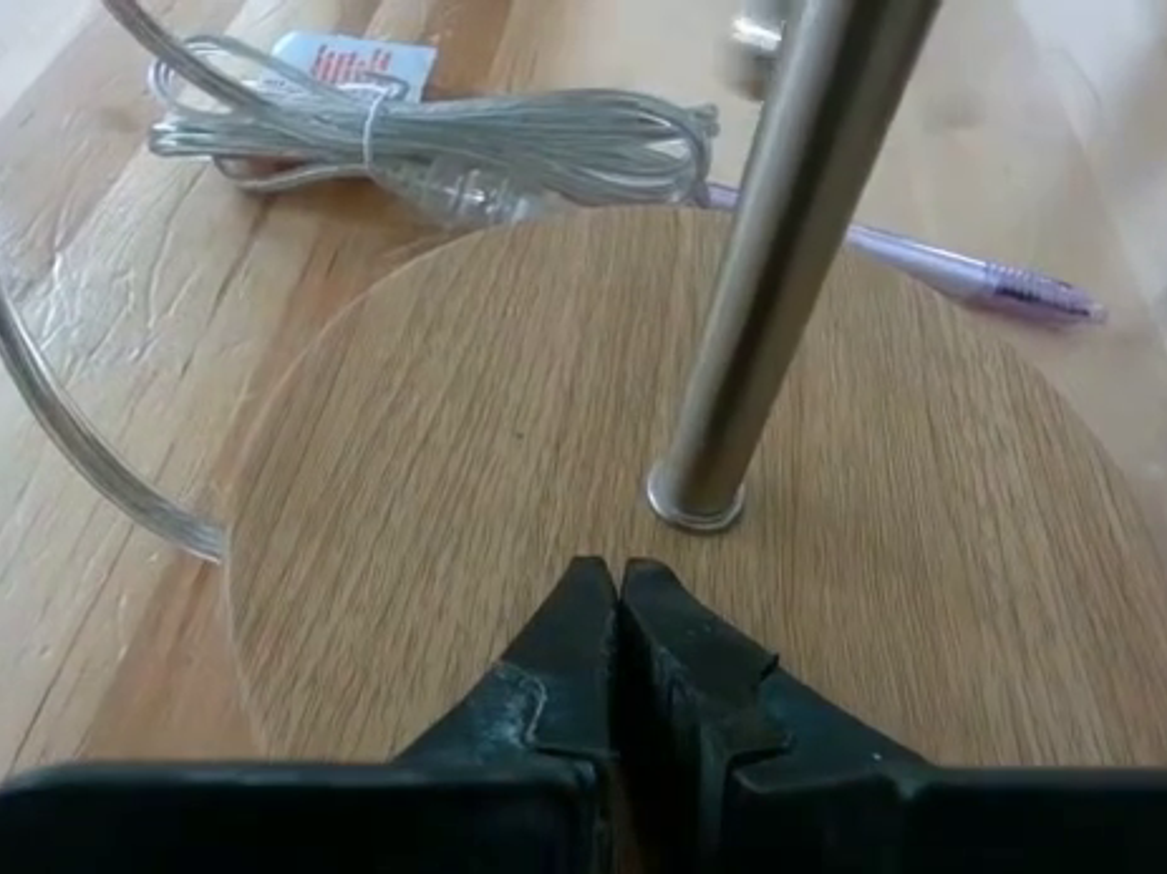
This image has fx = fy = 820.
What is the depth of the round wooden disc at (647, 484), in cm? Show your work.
Actual size ~ 13.9 cm
Opposite edges: (246, 481), (1126, 488)
Size in the image = sqrt((1126 - 246)**2 + (488 - 481)**2) = 880 px
Distance from the camera = focal length * actual size / size in the image = 820 * 13.9 / 880 = 13.0 cm
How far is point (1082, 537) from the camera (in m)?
0.13
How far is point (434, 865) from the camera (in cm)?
3.4
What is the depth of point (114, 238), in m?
0.19
